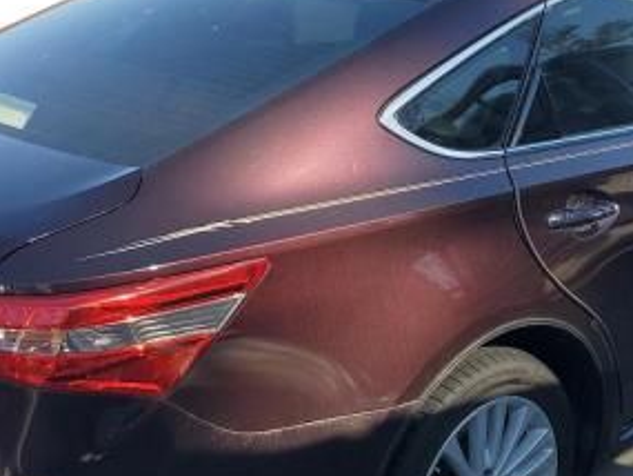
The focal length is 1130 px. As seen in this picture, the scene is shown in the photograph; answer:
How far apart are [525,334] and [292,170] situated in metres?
0.78

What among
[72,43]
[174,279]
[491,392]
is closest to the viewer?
[174,279]

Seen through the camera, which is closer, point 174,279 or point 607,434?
point 174,279

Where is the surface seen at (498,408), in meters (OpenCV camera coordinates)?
(0.44, 0.41, 2.68)

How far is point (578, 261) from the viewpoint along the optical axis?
2743 millimetres

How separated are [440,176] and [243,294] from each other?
582 mm

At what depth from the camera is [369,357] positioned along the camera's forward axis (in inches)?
91.7

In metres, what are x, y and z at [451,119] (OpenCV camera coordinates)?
(0.31, -0.28, 2.60)

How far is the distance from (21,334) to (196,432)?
1.22 ft

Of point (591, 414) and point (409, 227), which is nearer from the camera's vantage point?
point (409, 227)

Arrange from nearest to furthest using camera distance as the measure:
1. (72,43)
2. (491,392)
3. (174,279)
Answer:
(174,279) → (491,392) → (72,43)

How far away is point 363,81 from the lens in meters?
2.49

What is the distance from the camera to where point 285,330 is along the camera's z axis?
2.21m

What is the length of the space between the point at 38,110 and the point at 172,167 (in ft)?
1.97

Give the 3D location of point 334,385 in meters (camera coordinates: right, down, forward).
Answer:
(0.04, 0.30, 2.29)

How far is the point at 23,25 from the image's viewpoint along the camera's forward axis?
348cm

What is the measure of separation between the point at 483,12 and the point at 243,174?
32.8 inches

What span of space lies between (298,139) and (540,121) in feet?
2.36

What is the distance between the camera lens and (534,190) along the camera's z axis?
264 centimetres

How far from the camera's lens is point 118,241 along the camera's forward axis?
2096mm

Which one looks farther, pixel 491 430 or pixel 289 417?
pixel 491 430

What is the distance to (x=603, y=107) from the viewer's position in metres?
2.93

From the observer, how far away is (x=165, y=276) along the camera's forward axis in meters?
2.08
